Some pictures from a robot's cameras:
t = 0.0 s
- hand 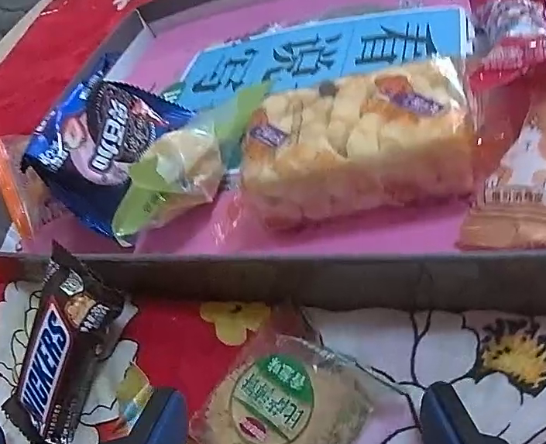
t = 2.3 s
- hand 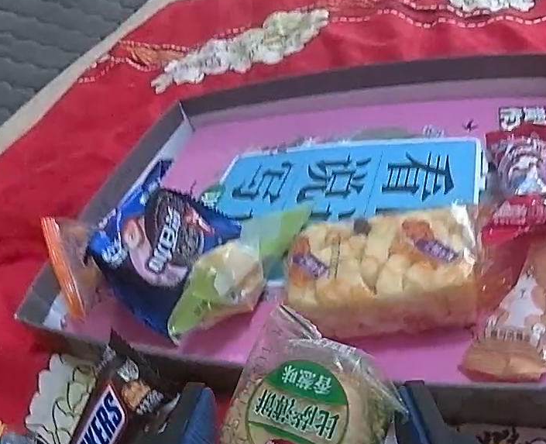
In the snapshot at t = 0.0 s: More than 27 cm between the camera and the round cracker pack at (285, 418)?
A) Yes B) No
B)

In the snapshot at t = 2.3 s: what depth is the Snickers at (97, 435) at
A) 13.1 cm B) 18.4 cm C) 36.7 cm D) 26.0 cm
B)

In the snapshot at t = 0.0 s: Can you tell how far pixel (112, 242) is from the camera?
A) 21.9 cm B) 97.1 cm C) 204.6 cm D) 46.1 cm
A)

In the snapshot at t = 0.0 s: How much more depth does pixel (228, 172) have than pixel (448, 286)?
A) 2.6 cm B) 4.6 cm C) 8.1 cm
C)

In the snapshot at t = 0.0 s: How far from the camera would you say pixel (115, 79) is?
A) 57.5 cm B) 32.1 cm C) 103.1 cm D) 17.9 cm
B)

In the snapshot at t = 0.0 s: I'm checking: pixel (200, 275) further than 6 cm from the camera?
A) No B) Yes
B)

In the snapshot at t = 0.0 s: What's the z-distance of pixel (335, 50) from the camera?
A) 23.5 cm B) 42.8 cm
A)

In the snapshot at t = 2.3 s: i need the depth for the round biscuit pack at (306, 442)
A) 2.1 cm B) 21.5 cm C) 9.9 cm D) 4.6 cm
C)

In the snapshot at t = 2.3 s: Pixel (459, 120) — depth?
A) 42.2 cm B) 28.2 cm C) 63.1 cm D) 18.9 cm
B)

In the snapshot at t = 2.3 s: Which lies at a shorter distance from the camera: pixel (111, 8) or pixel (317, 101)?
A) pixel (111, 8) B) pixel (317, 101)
B)

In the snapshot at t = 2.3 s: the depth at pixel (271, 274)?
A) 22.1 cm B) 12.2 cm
A)

